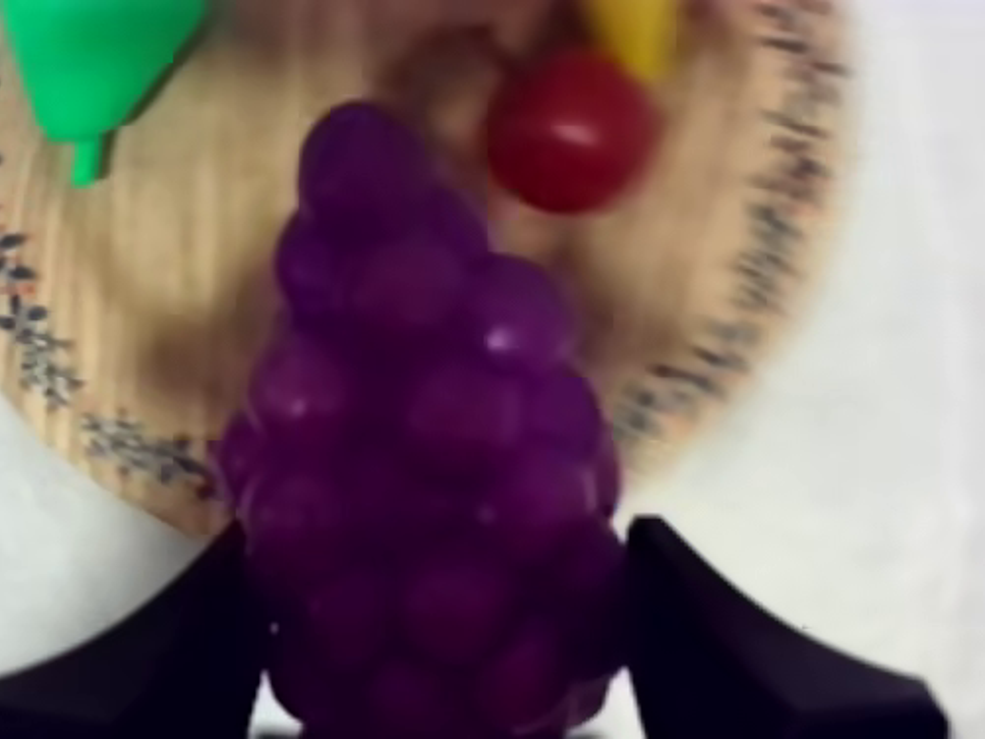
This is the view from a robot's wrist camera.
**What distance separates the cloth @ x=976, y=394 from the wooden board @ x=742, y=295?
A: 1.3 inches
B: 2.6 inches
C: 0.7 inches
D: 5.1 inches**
D

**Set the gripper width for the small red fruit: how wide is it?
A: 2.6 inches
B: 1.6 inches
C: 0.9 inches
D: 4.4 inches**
B

